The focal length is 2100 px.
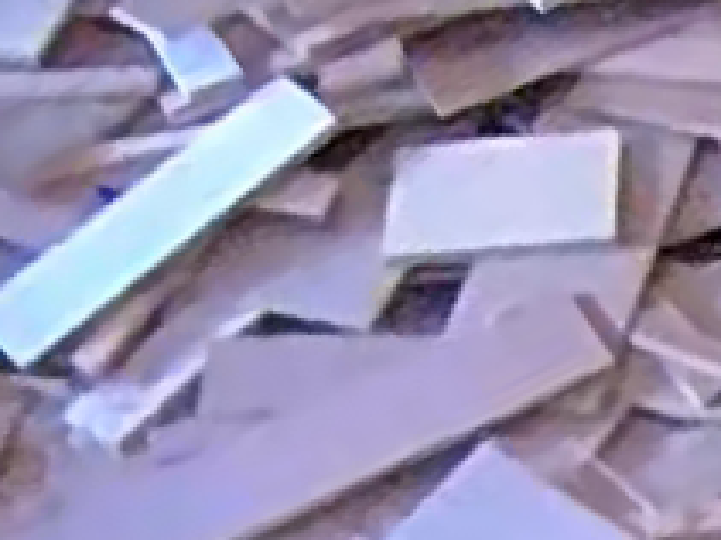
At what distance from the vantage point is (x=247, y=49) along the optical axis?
234.3 centimetres

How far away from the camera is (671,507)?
195.4 centimetres

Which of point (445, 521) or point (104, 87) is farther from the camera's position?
point (104, 87)

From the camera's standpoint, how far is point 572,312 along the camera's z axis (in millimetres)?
2138

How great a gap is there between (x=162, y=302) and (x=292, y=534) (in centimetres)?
33.5

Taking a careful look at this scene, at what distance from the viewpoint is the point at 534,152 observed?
230.9 cm

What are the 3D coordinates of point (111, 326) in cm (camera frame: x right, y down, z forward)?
(-25.5, 5.8, 223.2)

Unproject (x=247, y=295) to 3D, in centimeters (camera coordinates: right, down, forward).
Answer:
(-11.6, 2.6, 222.8)

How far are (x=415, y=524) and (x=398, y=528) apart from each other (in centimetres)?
1.8

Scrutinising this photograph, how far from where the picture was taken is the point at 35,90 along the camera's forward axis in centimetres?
240.8

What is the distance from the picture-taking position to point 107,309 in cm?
224.4

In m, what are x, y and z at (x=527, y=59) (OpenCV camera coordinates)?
(0.187, -0.237, 2.357)

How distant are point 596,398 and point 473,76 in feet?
1.515

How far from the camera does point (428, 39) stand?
7.761 feet

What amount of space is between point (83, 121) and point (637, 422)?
28.96 inches

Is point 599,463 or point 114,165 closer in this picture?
point 599,463

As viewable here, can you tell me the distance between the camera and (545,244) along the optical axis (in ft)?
7.282

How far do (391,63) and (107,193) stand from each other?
343 millimetres

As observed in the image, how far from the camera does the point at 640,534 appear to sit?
193.9 cm

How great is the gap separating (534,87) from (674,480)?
0.560 metres

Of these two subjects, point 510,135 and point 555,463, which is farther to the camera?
point 510,135
